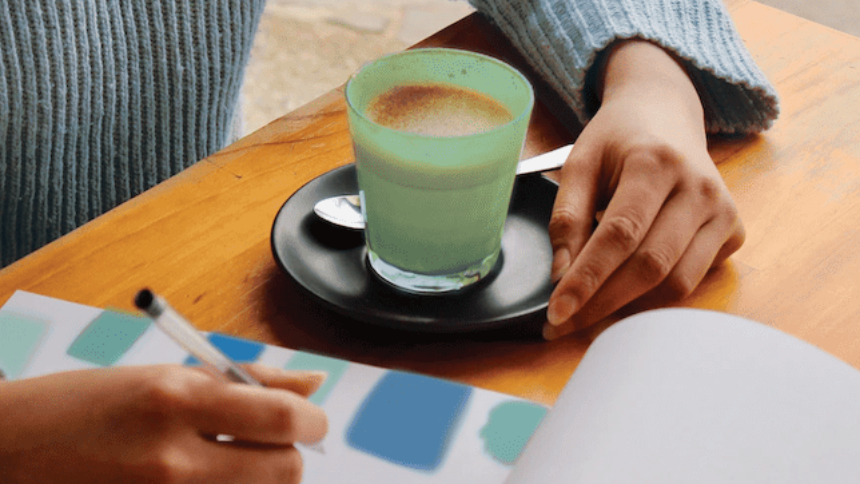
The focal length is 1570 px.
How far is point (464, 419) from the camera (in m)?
0.636
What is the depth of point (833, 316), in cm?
69.0
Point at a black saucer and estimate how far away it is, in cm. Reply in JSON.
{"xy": [401, 309], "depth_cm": 69.3}
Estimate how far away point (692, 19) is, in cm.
83.8
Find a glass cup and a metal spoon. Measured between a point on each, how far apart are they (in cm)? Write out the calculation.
Glass cup: pixel (437, 173), depth: about 68.1 cm
Metal spoon: pixel (351, 202), depth: about 75.5 cm
Gap across the image: about 3.3 cm
Depth gap = 75.5 - 68.1 = 7.4 cm
Straight-line distance = sqrt(gap across the image^2 + depth gap^2) = sqrt(3.3^2 + 7.4^2) = 8.1 cm
